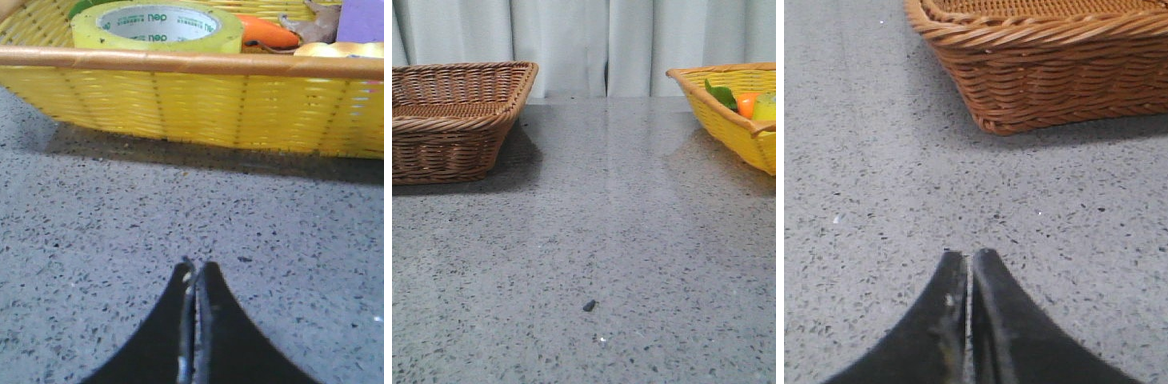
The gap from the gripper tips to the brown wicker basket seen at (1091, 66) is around 6 inches.
